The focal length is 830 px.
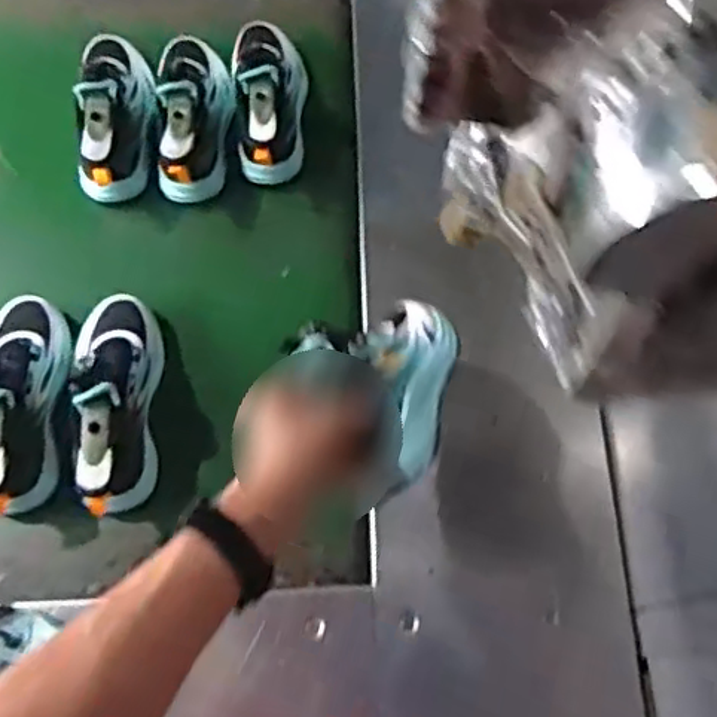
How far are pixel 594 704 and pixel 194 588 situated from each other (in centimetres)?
45.3

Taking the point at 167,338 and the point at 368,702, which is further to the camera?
the point at 167,338

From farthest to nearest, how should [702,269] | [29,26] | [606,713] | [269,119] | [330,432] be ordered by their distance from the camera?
[29,26] > [269,119] > [606,713] > [330,432] > [702,269]

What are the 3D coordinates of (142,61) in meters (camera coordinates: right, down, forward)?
(-0.263, -0.361, 1.004)

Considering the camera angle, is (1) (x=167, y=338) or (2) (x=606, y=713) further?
(1) (x=167, y=338)

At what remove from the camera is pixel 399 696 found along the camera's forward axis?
2.514 feet

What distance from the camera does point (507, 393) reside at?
2.773ft

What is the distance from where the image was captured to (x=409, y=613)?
0.787m

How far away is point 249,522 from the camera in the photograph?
0.518 metres

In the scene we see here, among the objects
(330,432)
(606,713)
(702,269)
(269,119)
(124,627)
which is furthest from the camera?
(269,119)

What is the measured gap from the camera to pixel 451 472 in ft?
2.668

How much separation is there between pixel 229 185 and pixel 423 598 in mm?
505

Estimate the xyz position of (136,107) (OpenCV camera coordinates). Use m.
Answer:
(-0.252, -0.285, 0.941)

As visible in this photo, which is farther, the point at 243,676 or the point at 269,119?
the point at 269,119

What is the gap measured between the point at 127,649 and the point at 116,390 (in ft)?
1.219

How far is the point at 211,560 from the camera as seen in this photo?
19.23 inches

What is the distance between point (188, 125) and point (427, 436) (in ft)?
1.489

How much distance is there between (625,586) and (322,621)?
28.5 cm

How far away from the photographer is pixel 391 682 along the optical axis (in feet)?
2.528

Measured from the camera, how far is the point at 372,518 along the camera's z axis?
813 mm

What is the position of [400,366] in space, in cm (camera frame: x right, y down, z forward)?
(3.4, 0.6, 67.0)

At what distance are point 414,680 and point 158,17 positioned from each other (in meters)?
0.854

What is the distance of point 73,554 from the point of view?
2.696ft
